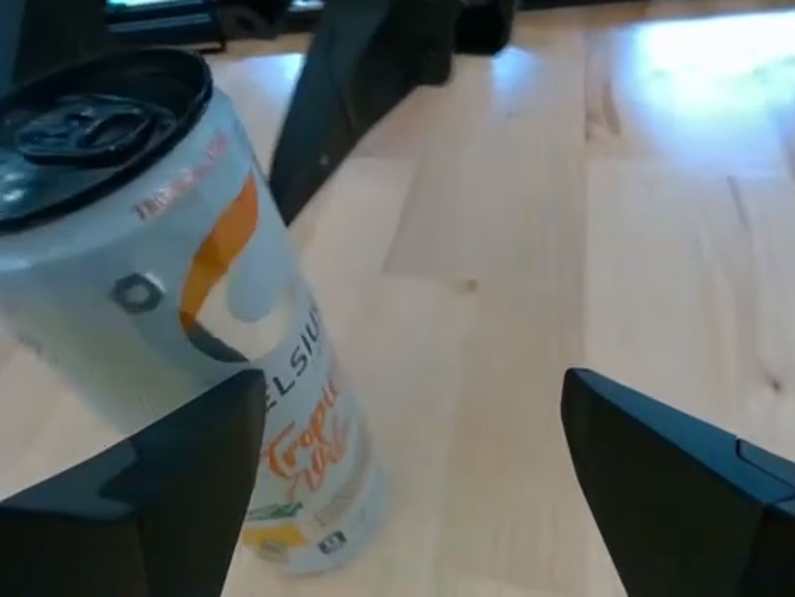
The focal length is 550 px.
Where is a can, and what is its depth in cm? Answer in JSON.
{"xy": [84, 198], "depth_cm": 8.1}
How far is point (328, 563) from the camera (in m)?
0.180
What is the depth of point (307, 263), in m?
0.295
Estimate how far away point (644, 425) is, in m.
0.079
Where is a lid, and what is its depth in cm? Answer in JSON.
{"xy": [46, 145], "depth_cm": 9.3}
